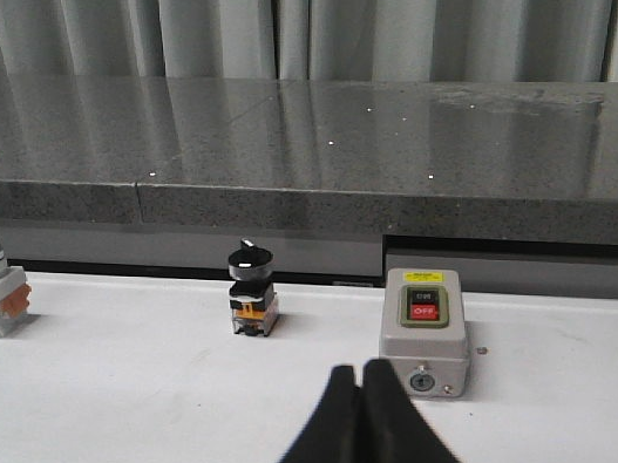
the switch box at (423, 333)_width:
5.6 cm
